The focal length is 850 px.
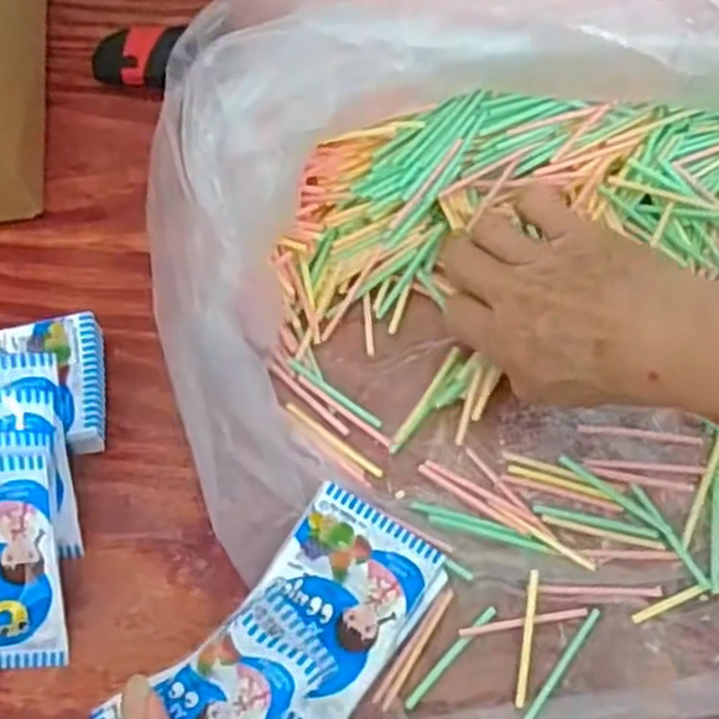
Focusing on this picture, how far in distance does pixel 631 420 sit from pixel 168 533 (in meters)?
0.25

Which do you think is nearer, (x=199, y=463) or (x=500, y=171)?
(x=199, y=463)

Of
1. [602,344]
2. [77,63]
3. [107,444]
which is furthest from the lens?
[77,63]

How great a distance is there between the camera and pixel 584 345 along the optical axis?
0.37 meters

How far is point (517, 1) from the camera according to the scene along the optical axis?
0.37 meters

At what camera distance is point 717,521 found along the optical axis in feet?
1.36

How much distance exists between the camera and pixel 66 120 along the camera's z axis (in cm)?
53.9

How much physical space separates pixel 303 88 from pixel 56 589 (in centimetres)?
26.5

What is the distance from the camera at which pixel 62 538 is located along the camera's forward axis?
0.42 meters

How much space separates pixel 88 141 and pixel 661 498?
1.291ft

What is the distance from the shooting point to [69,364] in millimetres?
445

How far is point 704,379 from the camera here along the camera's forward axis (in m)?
0.33

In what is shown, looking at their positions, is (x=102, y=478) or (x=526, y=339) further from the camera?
(x=102, y=478)

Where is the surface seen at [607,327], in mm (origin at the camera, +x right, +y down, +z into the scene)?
(107, -14, 365)

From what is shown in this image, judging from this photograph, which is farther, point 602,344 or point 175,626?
point 175,626

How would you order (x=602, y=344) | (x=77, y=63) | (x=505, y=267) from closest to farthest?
(x=602, y=344) < (x=505, y=267) < (x=77, y=63)

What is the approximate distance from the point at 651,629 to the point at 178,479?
0.819 feet

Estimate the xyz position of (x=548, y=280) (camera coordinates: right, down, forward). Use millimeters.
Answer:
(88, -37, 395)

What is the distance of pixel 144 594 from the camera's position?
0.42m

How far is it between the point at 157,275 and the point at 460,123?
0.617 feet

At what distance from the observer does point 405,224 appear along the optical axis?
0.48m

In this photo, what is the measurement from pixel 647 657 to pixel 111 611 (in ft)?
0.87

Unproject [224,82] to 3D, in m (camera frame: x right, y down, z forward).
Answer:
(-0.060, -0.123, 0.385)
